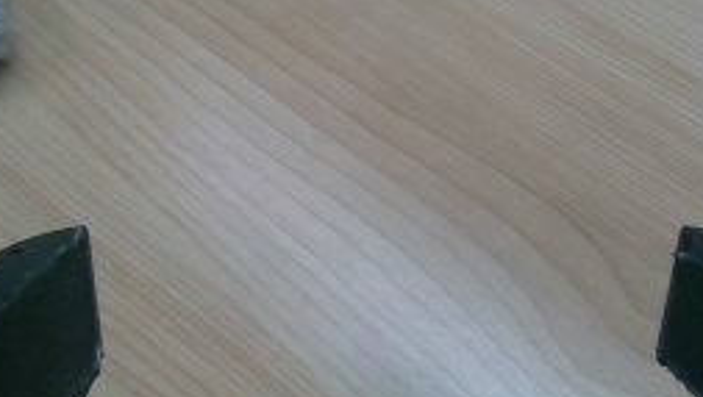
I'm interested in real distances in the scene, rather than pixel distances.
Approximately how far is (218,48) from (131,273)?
0.295 feet

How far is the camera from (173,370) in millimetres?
159

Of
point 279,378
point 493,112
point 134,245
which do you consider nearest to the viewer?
point 279,378

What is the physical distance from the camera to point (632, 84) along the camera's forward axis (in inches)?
8.18

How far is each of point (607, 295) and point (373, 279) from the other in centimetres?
6.5

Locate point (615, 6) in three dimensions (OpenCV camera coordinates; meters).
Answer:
(0.097, -0.070, 0.227)

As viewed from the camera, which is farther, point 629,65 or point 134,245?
point 629,65

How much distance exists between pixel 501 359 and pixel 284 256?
0.066 metres

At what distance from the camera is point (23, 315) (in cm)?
6.9

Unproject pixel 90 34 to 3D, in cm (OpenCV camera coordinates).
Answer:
(-9.8, -6.2, 22.3)

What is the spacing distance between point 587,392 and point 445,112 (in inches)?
3.77

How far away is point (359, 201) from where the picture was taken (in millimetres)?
186

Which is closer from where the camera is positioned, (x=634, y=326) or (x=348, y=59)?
(x=634, y=326)

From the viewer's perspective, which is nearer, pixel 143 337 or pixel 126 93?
pixel 143 337

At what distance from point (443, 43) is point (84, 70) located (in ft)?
0.424

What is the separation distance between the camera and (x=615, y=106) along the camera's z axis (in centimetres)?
20.3

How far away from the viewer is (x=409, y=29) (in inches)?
8.74

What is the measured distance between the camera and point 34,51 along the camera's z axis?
8.63 inches

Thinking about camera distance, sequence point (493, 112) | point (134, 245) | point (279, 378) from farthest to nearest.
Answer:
point (493, 112), point (134, 245), point (279, 378)

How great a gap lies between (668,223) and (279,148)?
0.393ft

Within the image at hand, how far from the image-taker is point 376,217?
18.3cm

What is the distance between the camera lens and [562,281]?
0.172m

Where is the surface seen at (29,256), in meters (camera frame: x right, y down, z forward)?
(-0.042, 0.008, 0.076)
